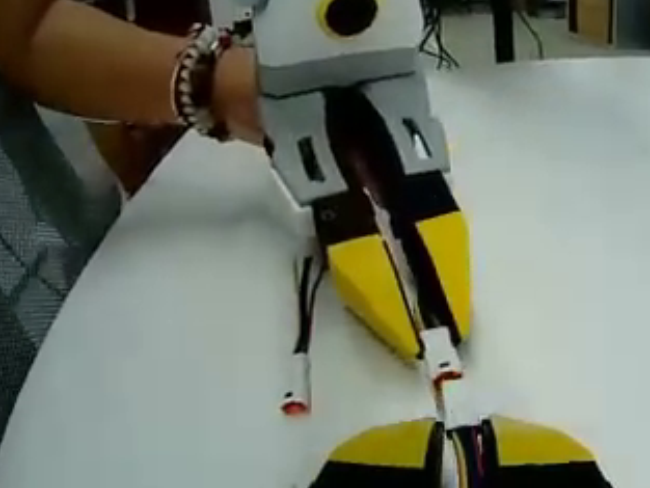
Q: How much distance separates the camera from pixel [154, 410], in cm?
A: Around 18.3 centimeters.
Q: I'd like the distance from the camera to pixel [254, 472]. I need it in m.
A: Around 0.147 meters.
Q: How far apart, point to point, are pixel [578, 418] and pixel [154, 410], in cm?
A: Around 17.7 centimeters.
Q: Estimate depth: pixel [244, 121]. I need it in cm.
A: Around 25.0 centimeters.
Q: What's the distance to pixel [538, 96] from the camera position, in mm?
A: Around 413 millimeters.
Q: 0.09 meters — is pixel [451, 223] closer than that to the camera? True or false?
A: False.
